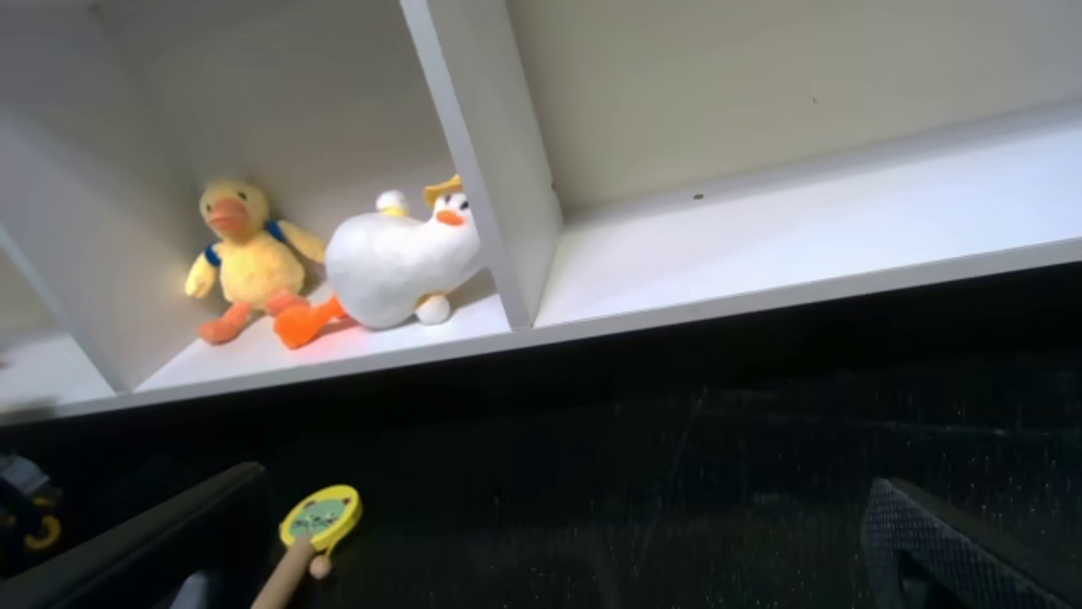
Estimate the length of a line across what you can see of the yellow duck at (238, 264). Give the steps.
Actual size ≈ 8.6 cm
Endpoints: (198, 258), (303, 276)
Apparent size = √((303 - 198)² + (276 - 258)²) = 107 px
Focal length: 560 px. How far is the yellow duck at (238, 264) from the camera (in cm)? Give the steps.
Depth = focal length · actual size / apparent size = 560 · 8.6 / 107 = 45.0 cm
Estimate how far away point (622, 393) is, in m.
0.39
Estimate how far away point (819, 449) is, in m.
0.30
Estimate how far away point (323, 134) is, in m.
0.45
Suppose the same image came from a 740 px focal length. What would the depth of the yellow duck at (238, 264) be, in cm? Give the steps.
Depth = focal length · actual size / apparent size = 740 · 8.6 / 107 = 59.5 cm
